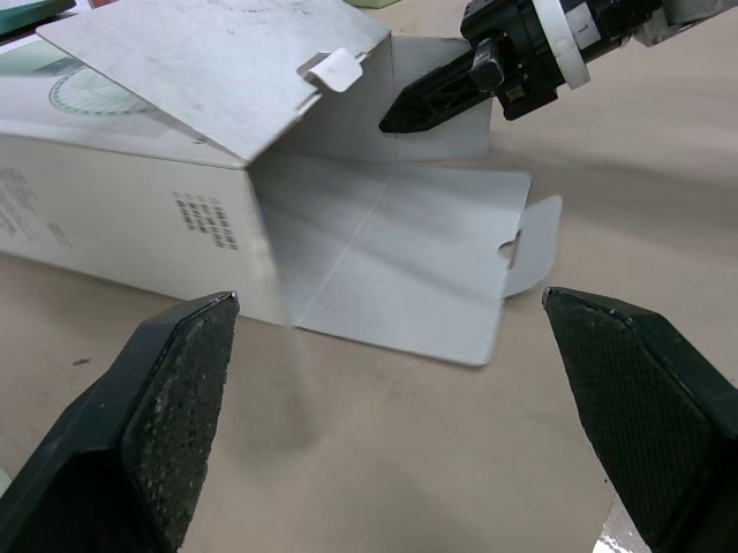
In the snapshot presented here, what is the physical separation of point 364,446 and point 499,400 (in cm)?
5.0

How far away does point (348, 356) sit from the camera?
0.594ft

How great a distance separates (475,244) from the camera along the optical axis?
0.23 metres

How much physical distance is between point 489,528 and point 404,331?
0.08 m

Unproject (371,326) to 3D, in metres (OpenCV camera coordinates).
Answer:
(0.000, 0.022, 0.192)

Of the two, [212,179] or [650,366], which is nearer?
[650,366]

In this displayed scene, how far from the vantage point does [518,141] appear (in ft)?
0.97

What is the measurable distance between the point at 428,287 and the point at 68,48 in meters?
0.17

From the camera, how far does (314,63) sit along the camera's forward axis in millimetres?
196

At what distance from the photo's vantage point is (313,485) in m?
0.14

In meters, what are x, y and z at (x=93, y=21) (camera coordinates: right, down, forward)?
(-0.105, -0.096, 0.168)

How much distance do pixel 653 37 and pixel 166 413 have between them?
0.869ft

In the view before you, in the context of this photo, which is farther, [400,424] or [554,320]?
[400,424]

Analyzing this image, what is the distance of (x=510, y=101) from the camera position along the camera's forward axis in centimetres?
23.1

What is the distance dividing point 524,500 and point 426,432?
3.6cm

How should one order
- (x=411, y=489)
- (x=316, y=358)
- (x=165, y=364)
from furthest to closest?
(x=316, y=358) > (x=411, y=489) > (x=165, y=364)

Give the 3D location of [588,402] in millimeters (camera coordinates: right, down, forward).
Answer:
(42, 25, 86)

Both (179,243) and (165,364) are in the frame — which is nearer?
(165,364)

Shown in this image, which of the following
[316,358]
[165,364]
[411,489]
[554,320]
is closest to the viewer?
[165,364]

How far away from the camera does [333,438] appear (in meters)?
0.15

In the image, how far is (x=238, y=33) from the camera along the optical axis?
19.3cm

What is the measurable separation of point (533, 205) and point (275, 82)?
147 millimetres

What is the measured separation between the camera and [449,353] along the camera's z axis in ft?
0.58
